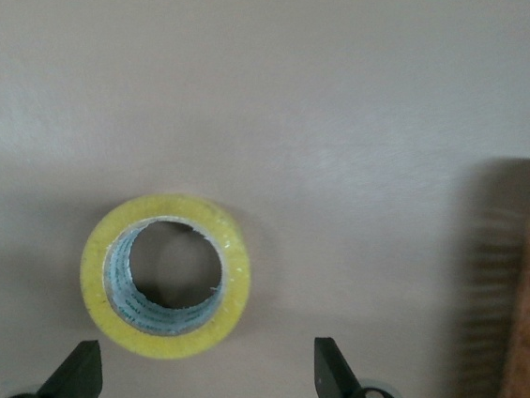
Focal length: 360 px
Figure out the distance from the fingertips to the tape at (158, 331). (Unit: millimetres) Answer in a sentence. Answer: Measured at the fingertips, my distance to the tape at (158, 331) is 84 mm.
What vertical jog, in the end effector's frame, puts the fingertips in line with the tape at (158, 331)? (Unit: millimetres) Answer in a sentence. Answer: The gripper's vertical error to the tape at (158, 331), expressed in its own frame, is 26 mm down.
